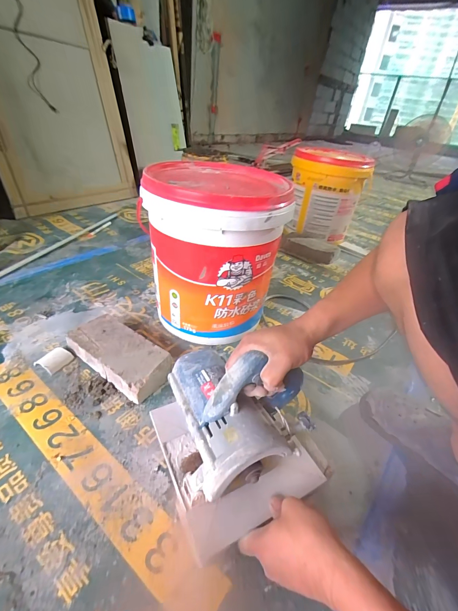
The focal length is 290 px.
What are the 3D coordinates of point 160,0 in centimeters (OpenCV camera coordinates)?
(-30.2, -134.3, 127.7)

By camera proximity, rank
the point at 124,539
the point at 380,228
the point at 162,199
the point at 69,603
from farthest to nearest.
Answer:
the point at 380,228 > the point at 162,199 > the point at 124,539 > the point at 69,603

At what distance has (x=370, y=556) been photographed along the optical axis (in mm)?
381

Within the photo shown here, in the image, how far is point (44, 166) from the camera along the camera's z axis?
1163mm

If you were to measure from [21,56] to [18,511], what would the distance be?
1.328m

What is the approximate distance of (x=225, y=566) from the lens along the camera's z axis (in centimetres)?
36.1

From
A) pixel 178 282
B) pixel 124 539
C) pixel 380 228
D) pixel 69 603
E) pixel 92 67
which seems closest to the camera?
pixel 69 603

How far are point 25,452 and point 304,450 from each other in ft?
1.396

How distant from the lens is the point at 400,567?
0.374 metres

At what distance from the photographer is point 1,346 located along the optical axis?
610 mm

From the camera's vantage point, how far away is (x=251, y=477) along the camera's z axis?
36.6 cm

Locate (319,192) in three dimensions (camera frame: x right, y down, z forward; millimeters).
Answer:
(353, -439, 1130)

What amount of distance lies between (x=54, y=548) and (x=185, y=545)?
160mm

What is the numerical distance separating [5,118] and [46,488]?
3.930 ft

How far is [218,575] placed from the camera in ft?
1.160

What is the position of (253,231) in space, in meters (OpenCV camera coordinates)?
(0.045, -0.134, 0.527)

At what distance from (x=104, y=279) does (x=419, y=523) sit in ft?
2.844

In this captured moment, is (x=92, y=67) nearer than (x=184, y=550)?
No

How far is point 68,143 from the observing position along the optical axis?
1184 mm

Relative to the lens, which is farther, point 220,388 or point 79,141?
point 79,141

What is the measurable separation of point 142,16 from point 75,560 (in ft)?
6.842

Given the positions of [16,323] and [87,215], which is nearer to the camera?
[16,323]

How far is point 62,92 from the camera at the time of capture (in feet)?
3.592
